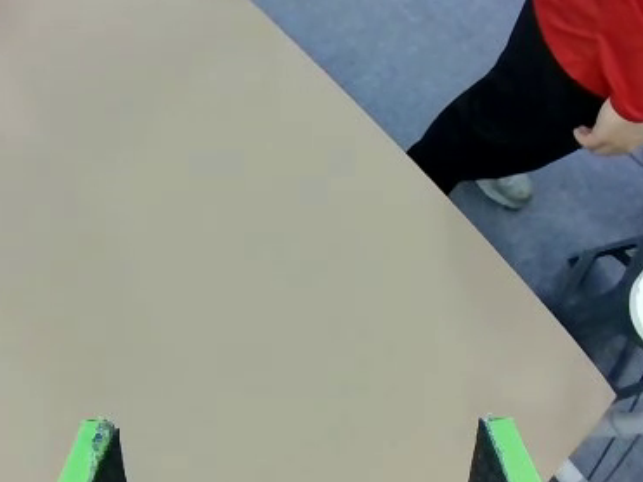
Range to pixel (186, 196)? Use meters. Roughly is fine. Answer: 0.64
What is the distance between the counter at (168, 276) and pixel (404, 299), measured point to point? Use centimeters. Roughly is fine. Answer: 24
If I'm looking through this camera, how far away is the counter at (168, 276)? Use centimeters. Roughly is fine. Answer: 62
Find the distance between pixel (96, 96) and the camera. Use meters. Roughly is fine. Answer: 0.66
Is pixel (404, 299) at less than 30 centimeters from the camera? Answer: No.
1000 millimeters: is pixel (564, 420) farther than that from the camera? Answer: No.
